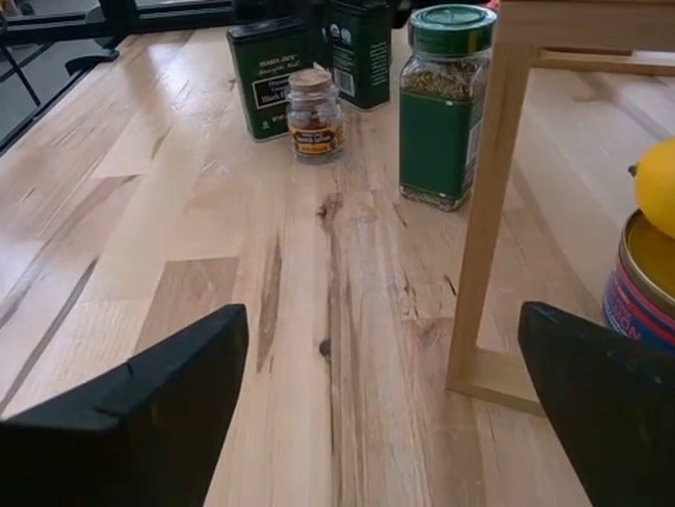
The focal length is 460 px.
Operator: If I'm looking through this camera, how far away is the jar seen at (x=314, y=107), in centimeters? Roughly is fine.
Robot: The distance between the lens and the jar seen at (x=314, y=107) is 31 centimeters.
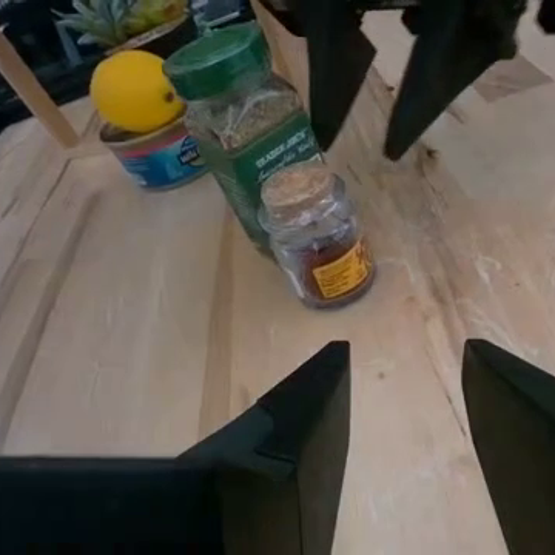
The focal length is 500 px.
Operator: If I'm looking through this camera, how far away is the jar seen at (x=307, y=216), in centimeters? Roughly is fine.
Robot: The distance between the lens and the jar seen at (x=307, y=216) is 20 centimeters.
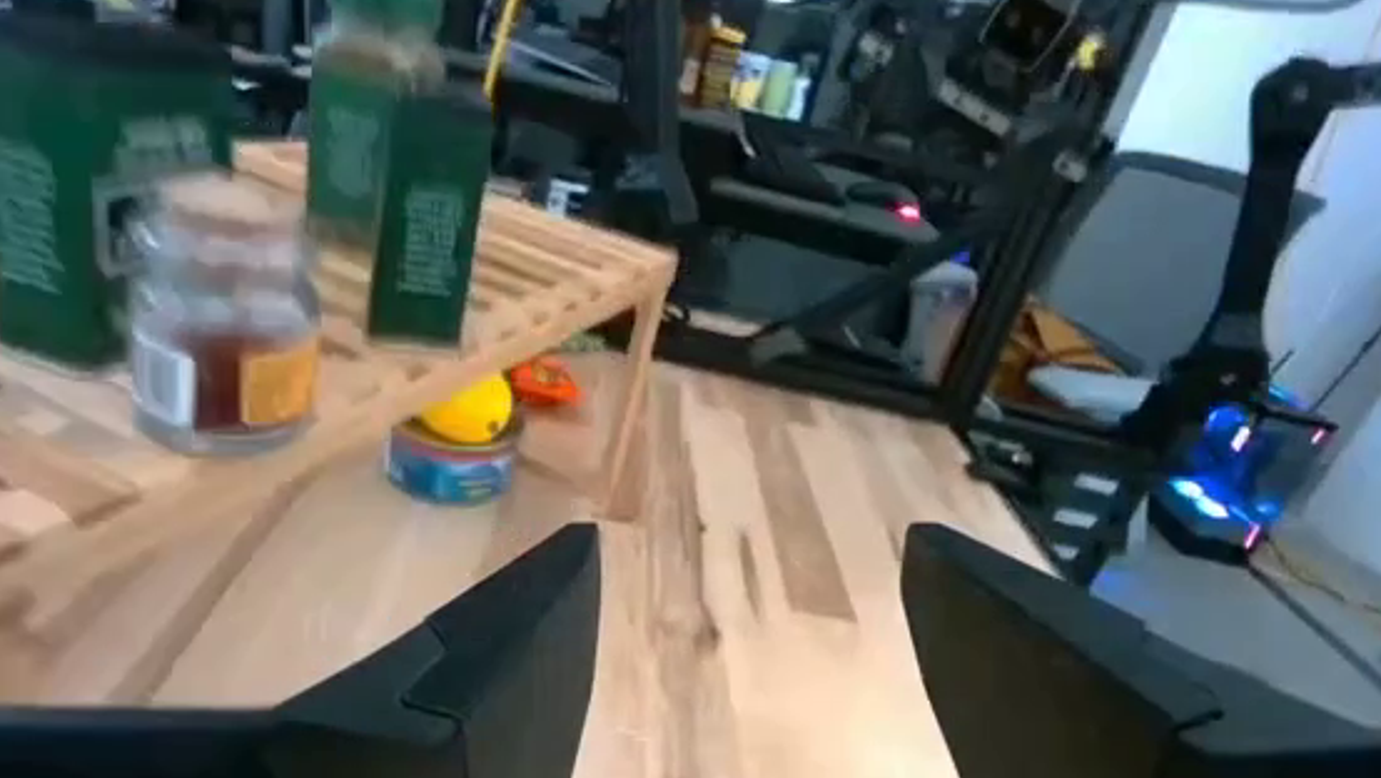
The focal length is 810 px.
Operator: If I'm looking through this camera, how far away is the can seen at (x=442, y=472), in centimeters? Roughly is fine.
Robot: The distance between the lens and the can seen at (x=442, y=472) is 48 centimeters.
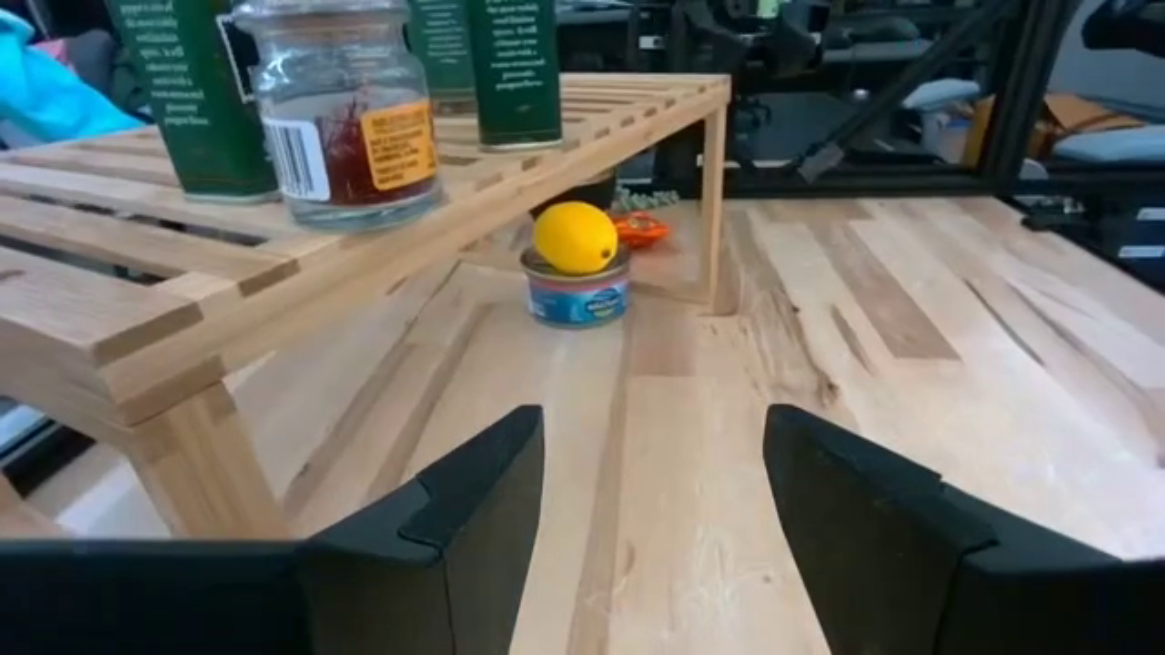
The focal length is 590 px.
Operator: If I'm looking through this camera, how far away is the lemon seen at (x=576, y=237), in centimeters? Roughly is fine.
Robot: The distance between the lens and the lemon seen at (x=576, y=237) is 41 centimeters.
